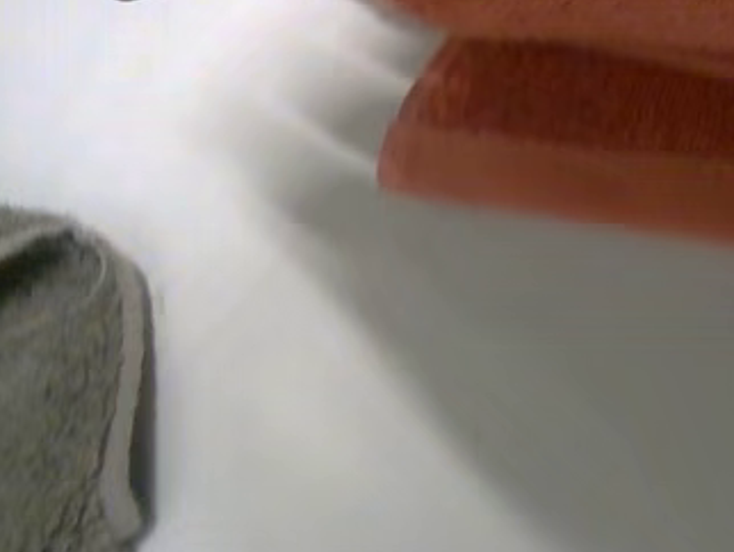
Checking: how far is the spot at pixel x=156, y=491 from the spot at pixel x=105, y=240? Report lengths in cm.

6.8 centimetres

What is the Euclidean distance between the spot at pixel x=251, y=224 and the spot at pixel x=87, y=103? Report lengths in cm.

11.3 centimetres

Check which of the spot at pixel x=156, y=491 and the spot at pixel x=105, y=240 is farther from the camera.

The spot at pixel x=105, y=240

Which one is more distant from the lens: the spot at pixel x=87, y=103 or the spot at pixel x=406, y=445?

The spot at pixel x=87, y=103

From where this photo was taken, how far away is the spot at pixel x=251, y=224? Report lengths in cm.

22.0 centimetres

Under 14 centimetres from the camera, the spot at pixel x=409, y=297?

No

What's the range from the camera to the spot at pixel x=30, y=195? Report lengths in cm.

28.6 centimetres

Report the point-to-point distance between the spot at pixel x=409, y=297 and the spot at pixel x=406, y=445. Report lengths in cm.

3.2 centimetres

